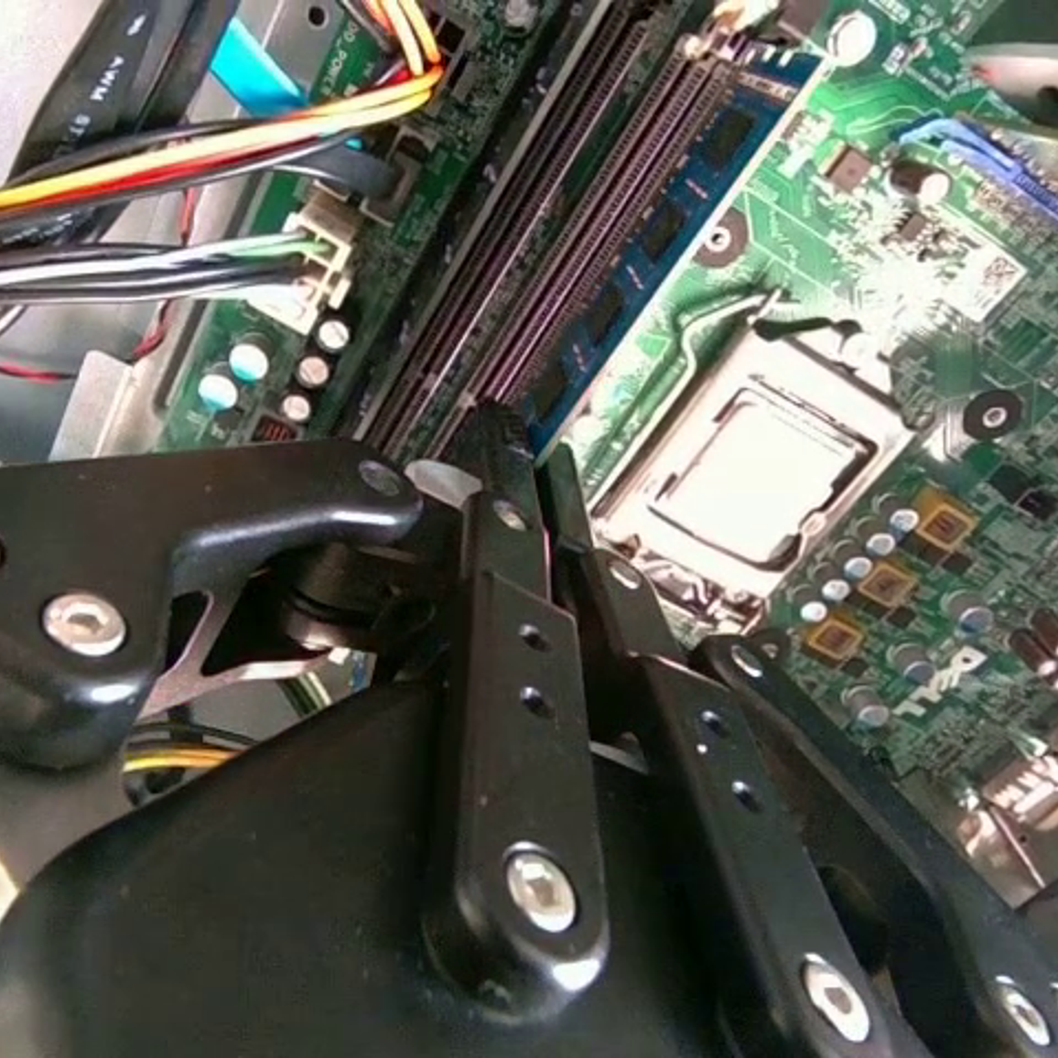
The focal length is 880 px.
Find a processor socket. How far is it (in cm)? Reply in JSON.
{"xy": [765, 457], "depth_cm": 18.8}
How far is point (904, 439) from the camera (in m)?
0.186
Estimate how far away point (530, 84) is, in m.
0.149
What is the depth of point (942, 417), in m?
0.186
